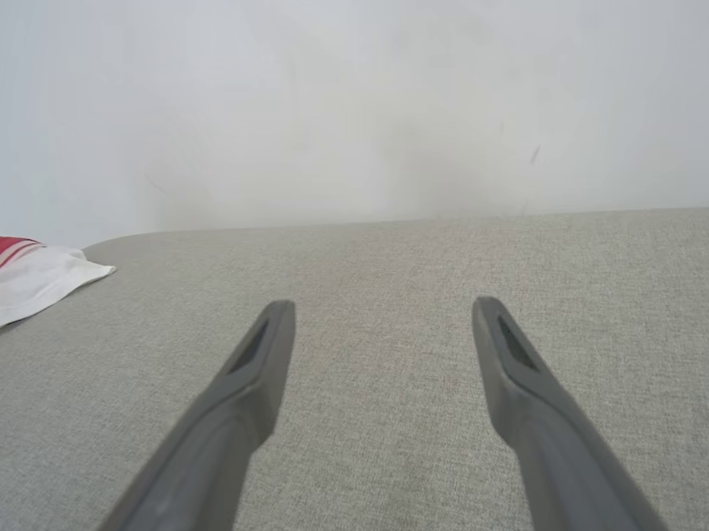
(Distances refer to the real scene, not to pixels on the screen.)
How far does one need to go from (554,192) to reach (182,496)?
1.690 feet

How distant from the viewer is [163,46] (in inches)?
24.87

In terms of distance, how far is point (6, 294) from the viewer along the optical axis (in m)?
0.443

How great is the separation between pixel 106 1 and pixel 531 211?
612mm

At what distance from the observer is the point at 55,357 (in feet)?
1.150

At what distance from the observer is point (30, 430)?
0.919 ft

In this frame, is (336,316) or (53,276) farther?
(53,276)

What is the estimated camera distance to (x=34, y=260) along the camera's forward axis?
47.2 cm

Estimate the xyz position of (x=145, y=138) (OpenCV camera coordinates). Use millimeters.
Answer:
(-316, -192, 728)

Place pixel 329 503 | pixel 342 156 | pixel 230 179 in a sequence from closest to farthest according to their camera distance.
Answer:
pixel 329 503 < pixel 342 156 < pixel 230 179

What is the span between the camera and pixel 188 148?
27.56 inches

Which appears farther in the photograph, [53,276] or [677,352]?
[53,276]

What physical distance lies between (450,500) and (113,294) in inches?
14.58

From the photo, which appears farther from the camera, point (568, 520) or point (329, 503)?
point (329, 503)

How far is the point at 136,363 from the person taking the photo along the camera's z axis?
1.006ft

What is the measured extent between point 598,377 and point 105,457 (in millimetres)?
253

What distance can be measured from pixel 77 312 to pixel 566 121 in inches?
19.81

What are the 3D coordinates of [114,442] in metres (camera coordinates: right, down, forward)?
(-0.130, 0.096, 0.248)

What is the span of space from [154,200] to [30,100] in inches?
10.09

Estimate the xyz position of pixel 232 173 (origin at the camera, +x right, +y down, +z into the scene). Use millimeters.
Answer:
(-176, -134, 686)

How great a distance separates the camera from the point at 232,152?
0.668 m

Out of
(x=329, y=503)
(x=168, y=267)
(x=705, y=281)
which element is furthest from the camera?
(x=168, y=267)

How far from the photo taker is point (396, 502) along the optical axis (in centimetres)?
16.9
